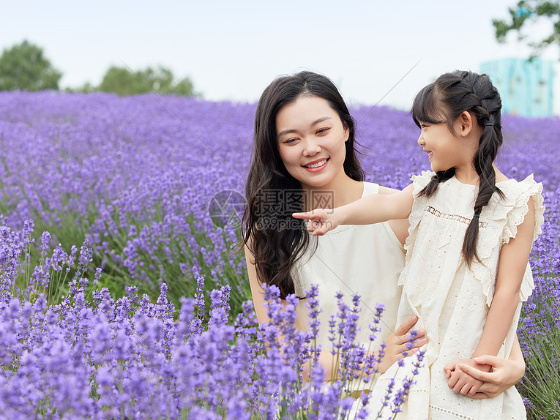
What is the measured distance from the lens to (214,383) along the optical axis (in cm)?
119

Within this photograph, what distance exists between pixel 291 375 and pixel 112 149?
399cm

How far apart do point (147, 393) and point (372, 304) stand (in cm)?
105

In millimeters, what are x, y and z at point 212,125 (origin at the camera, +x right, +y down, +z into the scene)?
(-779, -977, 6445)

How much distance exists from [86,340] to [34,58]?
120 ft

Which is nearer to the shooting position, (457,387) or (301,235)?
(457,387)

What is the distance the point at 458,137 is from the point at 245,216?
894 mm

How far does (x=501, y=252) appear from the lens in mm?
1726

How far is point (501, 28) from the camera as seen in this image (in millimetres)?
11993

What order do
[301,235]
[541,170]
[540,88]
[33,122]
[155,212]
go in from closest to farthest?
[301,235]
[155,212]
[541,170]
[33,122]
[540,88]

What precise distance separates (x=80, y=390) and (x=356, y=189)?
1.40 m

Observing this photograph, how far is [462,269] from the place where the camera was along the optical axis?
70.2 inches

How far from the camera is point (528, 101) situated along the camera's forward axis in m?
14.1

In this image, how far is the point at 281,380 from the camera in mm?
1377

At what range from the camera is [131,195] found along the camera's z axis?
3.40 meters

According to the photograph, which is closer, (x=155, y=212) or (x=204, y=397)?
(x=204, y=397)

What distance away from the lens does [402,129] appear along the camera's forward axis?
664cm

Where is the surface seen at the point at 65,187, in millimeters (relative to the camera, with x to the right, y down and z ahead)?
(-1472, -153, 3810)

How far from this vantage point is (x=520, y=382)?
2.16 meters

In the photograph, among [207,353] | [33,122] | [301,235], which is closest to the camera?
[207,353]

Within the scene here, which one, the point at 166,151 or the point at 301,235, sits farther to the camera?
the point at 166,151

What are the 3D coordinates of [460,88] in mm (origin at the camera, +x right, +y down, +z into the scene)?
(562, -379, 1745)

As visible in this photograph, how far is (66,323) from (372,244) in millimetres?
1104
